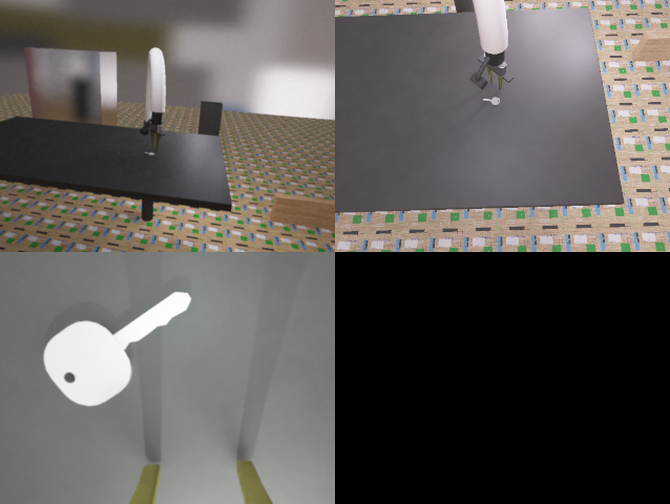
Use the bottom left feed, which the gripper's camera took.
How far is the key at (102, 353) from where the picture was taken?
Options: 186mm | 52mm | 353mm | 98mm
98mm
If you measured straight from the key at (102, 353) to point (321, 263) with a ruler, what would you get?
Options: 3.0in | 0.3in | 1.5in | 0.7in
3.0in
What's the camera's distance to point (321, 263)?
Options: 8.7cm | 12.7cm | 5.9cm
8.7cm
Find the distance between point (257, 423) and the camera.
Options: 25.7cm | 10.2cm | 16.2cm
10.2cm
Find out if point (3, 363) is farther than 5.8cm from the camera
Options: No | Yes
Yes
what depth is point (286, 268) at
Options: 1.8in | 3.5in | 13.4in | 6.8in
3.5in
